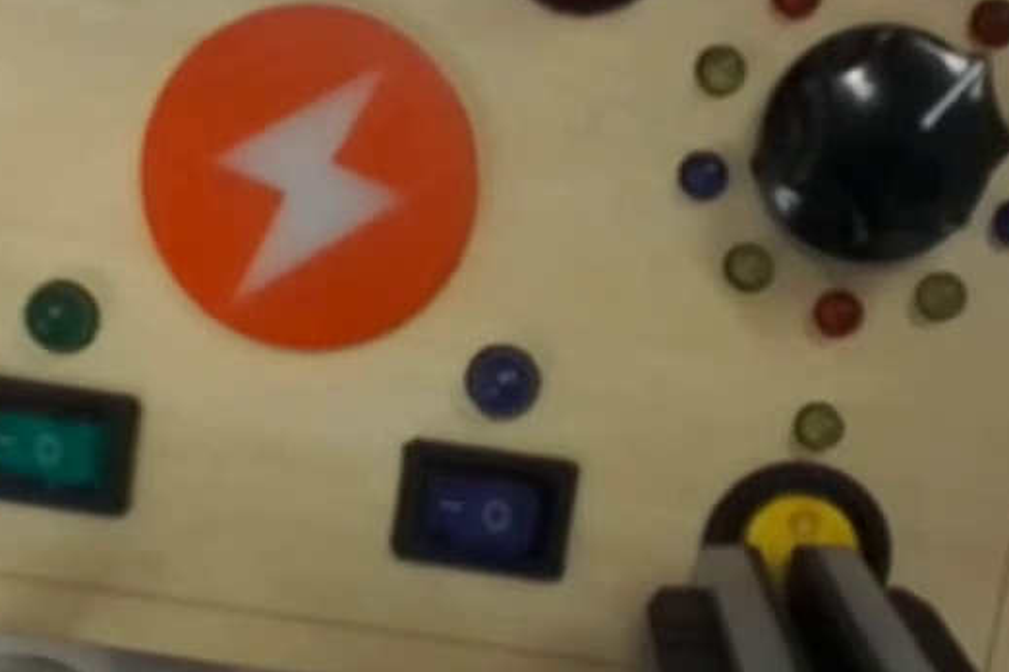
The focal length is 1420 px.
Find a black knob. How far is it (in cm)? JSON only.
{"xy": [878, 143], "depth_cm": 15.4}
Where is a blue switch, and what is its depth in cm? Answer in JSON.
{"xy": [486, 512], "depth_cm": 17.1}
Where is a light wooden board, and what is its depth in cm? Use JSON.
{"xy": [263, 566], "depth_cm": 17.4}
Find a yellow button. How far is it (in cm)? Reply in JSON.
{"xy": [801, 520], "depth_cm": 17.0}
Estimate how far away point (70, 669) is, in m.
0.203
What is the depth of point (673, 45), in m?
0.163
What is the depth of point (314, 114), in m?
0.165
